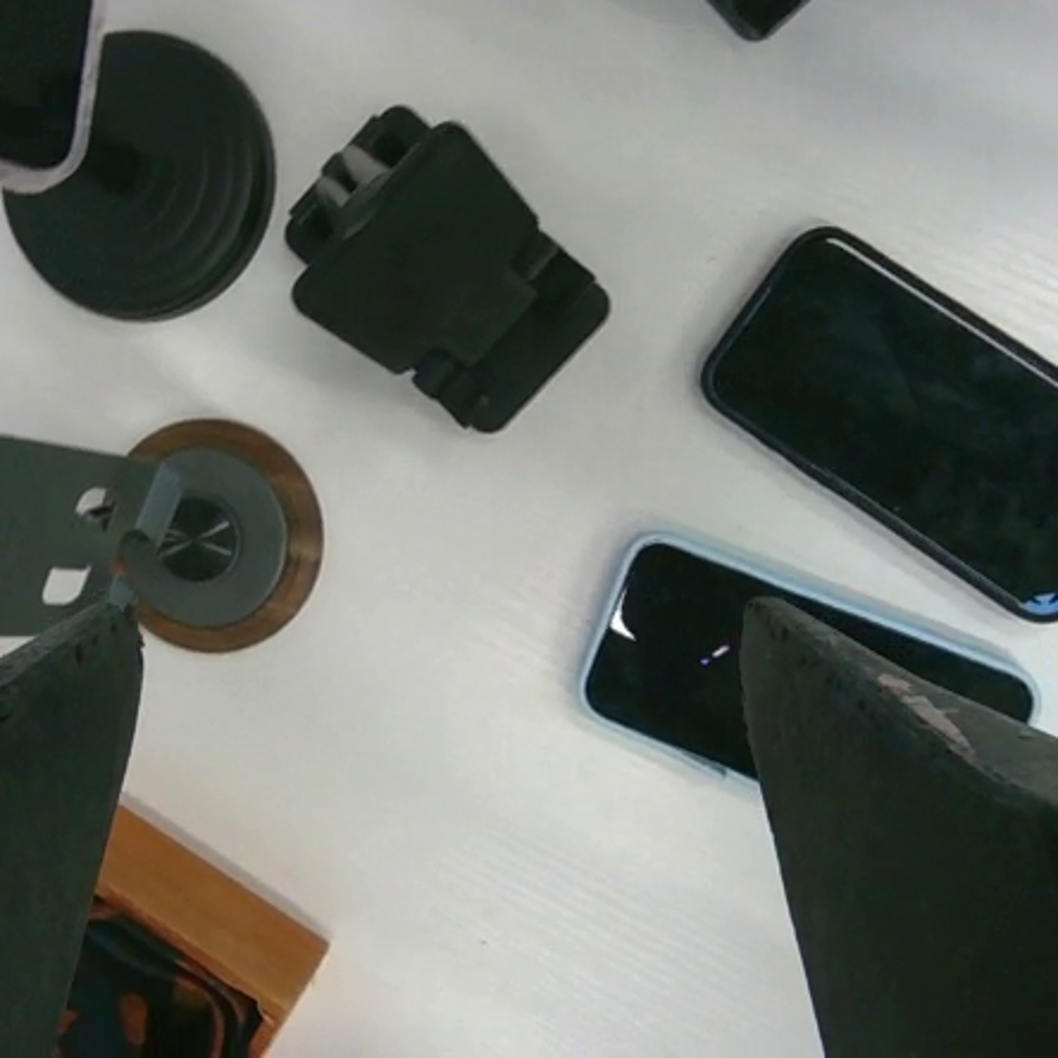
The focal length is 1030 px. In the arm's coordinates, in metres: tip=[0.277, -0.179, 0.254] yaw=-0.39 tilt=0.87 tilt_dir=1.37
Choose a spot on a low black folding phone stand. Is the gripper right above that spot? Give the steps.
Low black folding phone stand: pixel (8, 532)
Spot straight below the gripper: (585, 515)
Gap right in the image ≈ -0.165 m
Gap up in the image ≈ 0.000 m
Image right, in the arm's axes = (cos(yaw), sin(yaw)) = (cos(-0.39), sin(-0.39)) = (0.925, -0.380)
Image up, in the arm's axes = (-sin(yaw), cos(yaw)) = (0.380, 0.925)
Move = gap right × image right + gap up × image up = -0.165 × (0.925, -0.380) + 0.000 × (0.380, 0.925) = (-0.153, 0.063) m
Target = tip + move = (0.277, -0.179) + (-0.153, 0.063) = (0.124, -0.116) m
Length of the move = √((-0.153)² + 0.063²) = 0.165 m
Lined up (within 0.02 m)? 0.165 ≥ 0.02, so no
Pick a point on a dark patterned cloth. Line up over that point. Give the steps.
Dark patterned cloth: pixel (156, 1009)
Spot straight below the gripper: (585, 515)
Gap right in the image ≈ -0.150 m
Gap up in the image ≈ -0.176 m
Image right, in the arm's axes = (cos(yaw), sin(yaw)) = (cos(-0.39), sin(-0.39)) = (0.925, -0.380)
Image up, in the arm's axes = (-sin(yaw), cos(yaw)) = (0.380, 0.925)
Move = gap right × image right + gap up × image up = -0.150 × (0.925, -0.380) + (-0.176) × (0.380, 0.925) = (-0.206, -0.106) m
Target = tip + move = (0.277, -0.179) + (-0.206, -0.106) = (0.071, -0.285) m
Length of the move = √((-0.206)² + (-0.106)²) = 0.232 m
Lined up to begin with (within 0.02 m)? 0.232 ≥ 0.02, so no
